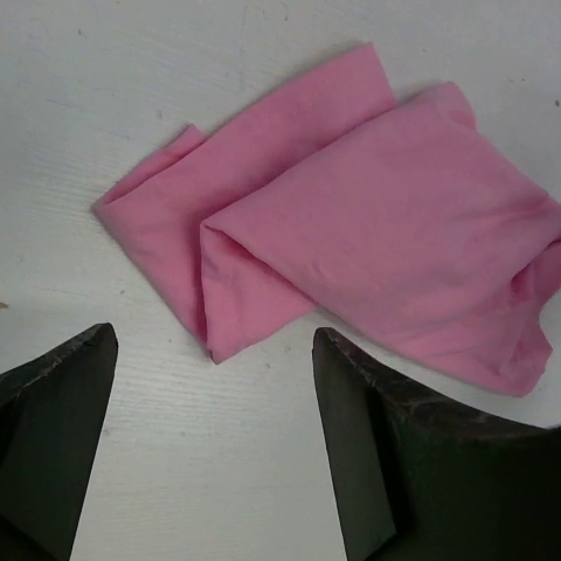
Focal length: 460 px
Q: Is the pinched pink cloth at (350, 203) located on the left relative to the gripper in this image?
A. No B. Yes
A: A
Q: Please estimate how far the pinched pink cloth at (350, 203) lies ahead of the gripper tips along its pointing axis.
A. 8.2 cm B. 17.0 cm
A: B
